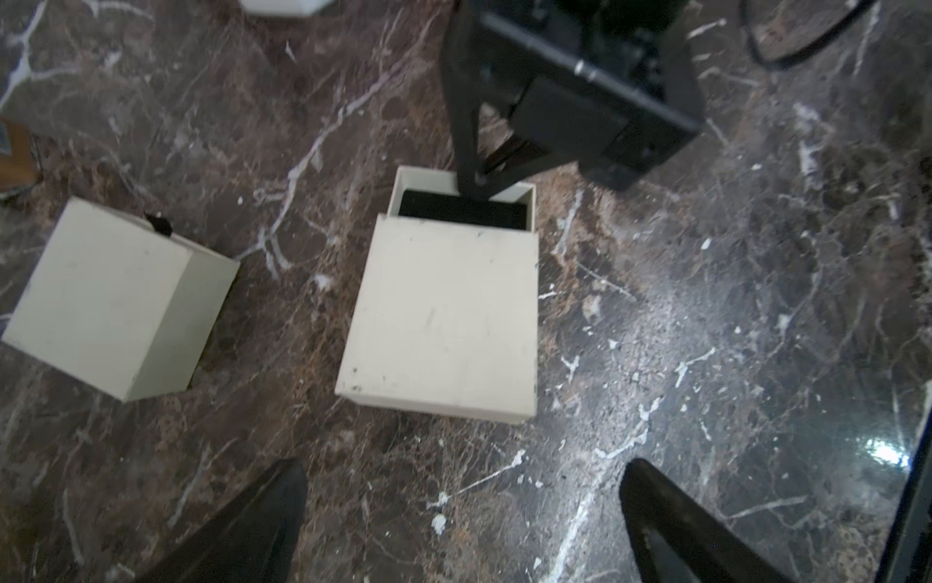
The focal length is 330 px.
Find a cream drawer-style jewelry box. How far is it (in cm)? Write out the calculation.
Position in the image: (443, 313)
Edges: (361, 282), (537, 305)
Size in the image = sqrt((537 - 361)**2 + (305 - 282)**2) = 177 px
Real size ~ 7.7 cm
Depth = focal length * real size / size in the image = 330 * 7.7 / 177 = 14.4 cm
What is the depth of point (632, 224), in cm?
20.0
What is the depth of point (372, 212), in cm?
20.8
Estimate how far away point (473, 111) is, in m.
0.120
